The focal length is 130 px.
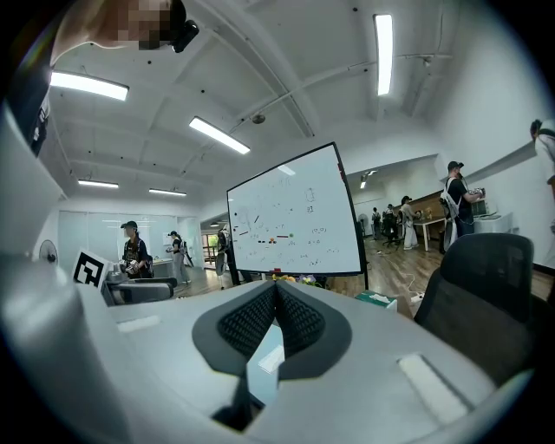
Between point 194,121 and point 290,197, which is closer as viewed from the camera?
point 290,197

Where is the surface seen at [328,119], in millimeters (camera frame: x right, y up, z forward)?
(1217, 2378, 2617)

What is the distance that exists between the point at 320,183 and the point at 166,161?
4.73 metres

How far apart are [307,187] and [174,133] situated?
3.57 meters

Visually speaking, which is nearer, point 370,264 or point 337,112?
point 337,112

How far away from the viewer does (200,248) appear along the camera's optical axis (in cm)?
519.0

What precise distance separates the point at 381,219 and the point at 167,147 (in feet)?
24.93

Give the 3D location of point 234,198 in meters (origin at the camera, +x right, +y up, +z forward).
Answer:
(-0.477, 0.214, 1.396)

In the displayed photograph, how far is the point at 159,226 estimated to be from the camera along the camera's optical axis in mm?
4060

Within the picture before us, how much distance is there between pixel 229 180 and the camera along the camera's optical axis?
14.508 feet

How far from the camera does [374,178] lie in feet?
14.45

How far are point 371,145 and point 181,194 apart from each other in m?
5.82

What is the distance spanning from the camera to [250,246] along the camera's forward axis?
49.14 inches

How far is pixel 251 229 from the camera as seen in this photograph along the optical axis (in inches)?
48.95

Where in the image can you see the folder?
(265,365)

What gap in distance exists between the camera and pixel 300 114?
7.612 feet

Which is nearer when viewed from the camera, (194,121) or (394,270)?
(194,121)

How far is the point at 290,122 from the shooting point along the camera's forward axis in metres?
2.76
